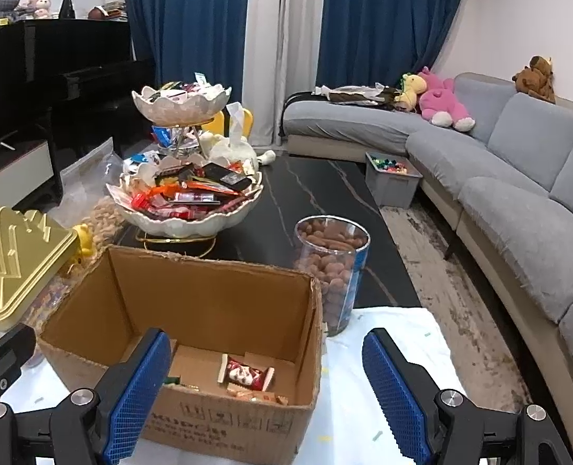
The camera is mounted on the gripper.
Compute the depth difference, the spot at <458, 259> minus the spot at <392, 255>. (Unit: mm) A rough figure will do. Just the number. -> 710
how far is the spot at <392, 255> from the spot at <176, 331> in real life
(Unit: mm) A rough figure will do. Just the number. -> 443
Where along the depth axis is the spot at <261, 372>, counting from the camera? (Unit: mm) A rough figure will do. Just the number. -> 340
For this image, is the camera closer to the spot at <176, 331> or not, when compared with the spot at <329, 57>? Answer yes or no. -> yes
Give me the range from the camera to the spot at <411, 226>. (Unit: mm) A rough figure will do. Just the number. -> 1572
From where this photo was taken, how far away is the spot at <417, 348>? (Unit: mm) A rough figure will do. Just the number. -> 413
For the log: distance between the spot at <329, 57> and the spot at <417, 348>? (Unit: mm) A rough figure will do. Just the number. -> 2472
